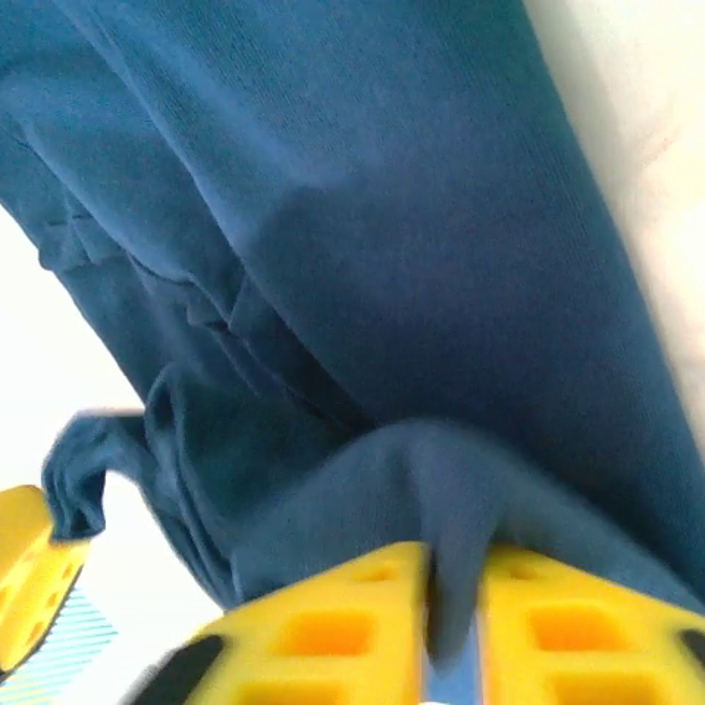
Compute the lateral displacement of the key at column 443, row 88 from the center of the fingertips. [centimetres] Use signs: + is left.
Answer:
not in frame
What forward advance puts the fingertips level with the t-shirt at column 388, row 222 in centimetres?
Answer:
4.8
